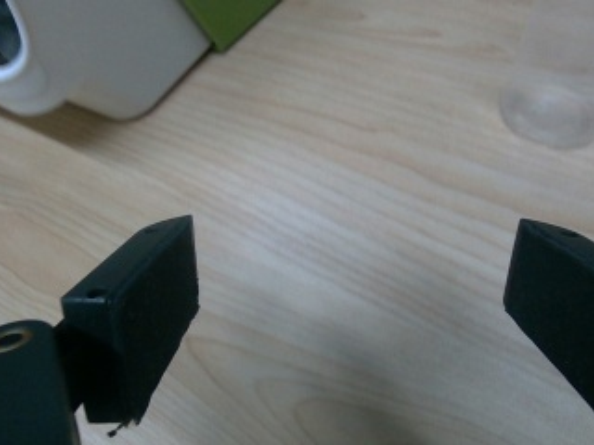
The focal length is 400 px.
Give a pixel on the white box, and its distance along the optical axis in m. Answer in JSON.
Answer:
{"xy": [86, 56], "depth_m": 0.171}

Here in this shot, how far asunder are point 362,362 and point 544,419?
0.198 ft

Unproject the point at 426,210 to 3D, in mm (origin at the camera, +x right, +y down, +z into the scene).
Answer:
(56, -5, 174)

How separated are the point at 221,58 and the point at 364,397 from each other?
8.01 inches

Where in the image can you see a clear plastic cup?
[568,84]

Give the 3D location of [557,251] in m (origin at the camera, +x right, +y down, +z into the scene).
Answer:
(0.052, 0.006, 0.078)

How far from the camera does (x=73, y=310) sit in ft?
0.209

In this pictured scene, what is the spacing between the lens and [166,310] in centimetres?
8.1

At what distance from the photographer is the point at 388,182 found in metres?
0.183

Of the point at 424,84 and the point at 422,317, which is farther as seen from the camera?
the point at 424,84

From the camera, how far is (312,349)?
144 mm

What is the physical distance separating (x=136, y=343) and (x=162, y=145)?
6.06 inches

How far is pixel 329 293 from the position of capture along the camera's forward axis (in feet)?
0.510

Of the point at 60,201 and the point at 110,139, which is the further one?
the point at 110,139

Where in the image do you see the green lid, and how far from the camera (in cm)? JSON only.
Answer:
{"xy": [229, 19], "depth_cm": 23.5}

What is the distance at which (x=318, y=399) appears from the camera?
0.442ft

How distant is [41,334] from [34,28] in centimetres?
13.4

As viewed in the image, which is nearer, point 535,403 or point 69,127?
point 535,403

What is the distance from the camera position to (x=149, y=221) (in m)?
0.180

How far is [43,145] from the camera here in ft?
0.693
